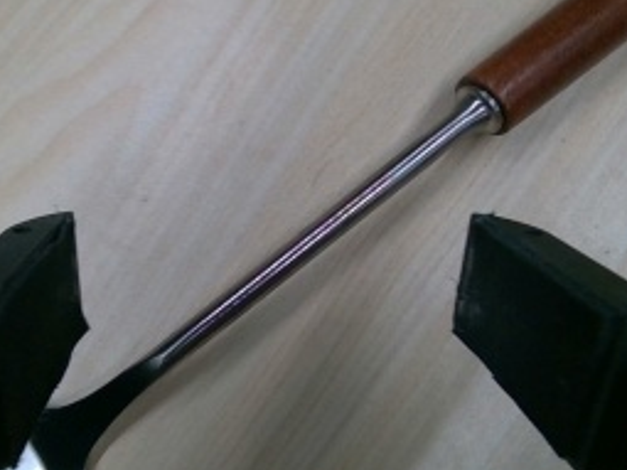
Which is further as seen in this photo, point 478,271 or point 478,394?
point 478,394

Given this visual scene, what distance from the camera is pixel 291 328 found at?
13.8cm

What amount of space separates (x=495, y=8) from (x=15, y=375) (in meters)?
0.15

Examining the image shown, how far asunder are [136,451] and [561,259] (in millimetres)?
106

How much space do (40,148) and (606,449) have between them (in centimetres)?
14.7

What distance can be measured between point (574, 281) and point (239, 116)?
0.10 metres

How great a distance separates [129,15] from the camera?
154 mm

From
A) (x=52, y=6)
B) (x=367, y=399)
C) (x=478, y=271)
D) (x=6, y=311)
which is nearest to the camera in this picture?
(x=6, y=311)

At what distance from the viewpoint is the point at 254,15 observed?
6.07 inches

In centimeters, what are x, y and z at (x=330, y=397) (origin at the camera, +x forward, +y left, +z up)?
(13.4, -0.4, -4.0)

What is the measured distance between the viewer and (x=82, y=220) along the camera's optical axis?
0.14 metres

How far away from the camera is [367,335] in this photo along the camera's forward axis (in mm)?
138

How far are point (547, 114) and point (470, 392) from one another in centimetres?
7.4

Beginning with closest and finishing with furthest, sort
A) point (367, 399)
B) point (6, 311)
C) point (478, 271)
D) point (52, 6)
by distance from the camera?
point (6, 311), point (478, 271), point (367, 399), point (52, 6)

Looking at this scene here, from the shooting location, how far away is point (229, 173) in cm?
14.6

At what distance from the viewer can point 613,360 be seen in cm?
7.5

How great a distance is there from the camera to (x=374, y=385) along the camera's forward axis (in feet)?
0.44

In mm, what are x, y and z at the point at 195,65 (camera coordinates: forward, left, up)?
(151, 34, 49)

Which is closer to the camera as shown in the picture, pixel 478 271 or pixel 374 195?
pixel 478 271

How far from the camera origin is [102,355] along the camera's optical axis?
0.14m

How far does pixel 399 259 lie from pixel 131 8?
0.351 ft

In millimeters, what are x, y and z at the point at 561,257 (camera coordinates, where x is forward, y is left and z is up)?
(89, -38, -4)

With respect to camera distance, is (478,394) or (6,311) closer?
(6,311)
